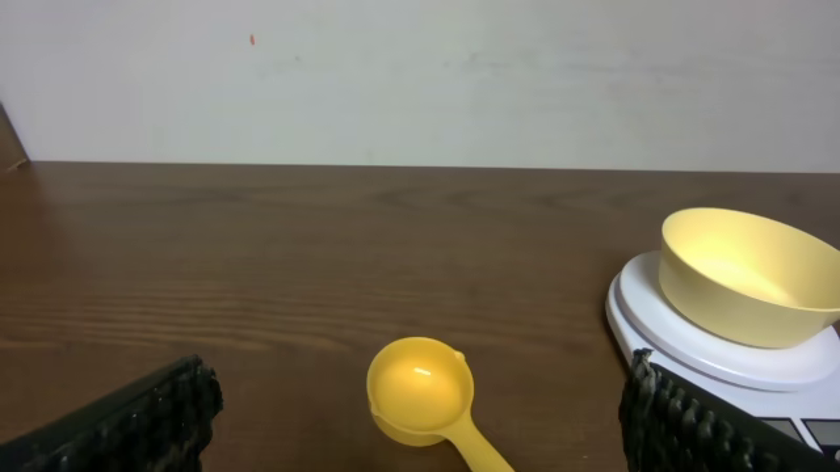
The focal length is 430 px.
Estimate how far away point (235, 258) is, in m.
0.410
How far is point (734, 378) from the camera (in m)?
0.263
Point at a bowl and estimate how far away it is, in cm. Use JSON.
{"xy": [748, 269], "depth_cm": 32.8}
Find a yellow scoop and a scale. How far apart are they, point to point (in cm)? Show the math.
Yellow scoop: at (421, 387), depth ≈ 27.9 cm
Scale: at (777, 382), depth ≈ 26.1 cm
Difference across the image ≈ 22.0 cm
Depth difference = 27.9 − 26.1 = 1.8 cm
Straight-line distance = √(difference across the image² + depth difference²) = √(22.0² + 1.8²) = 22.1 cm
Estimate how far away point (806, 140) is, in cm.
60.4
